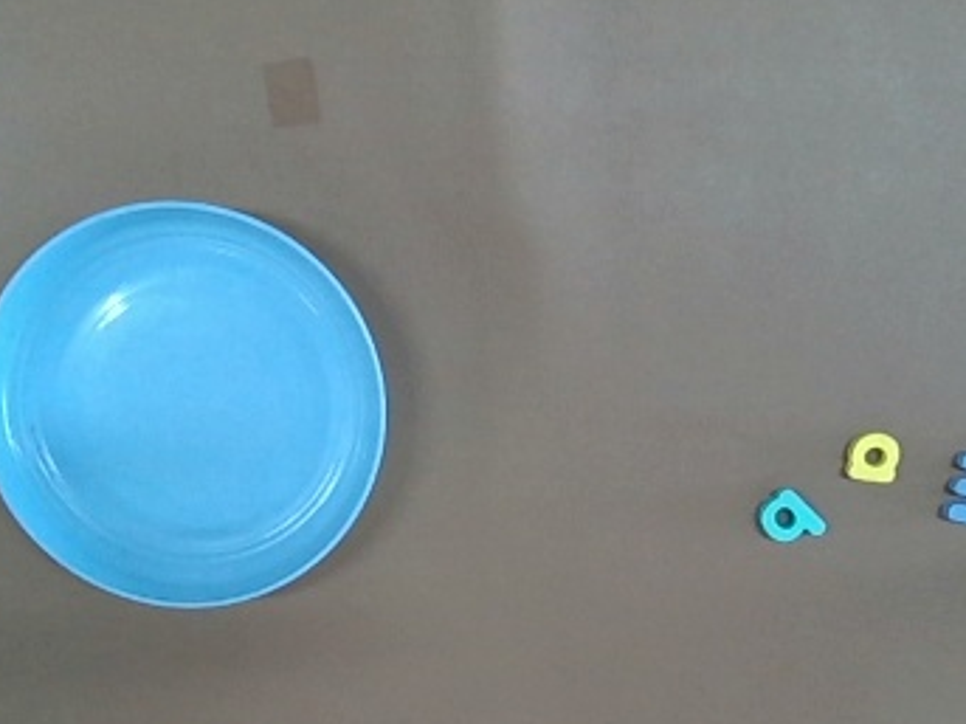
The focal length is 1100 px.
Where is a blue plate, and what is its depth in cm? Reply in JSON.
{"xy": [178, 401], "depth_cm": 54.6}
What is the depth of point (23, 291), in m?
0.517
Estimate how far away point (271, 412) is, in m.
0.547
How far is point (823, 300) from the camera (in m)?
0.545
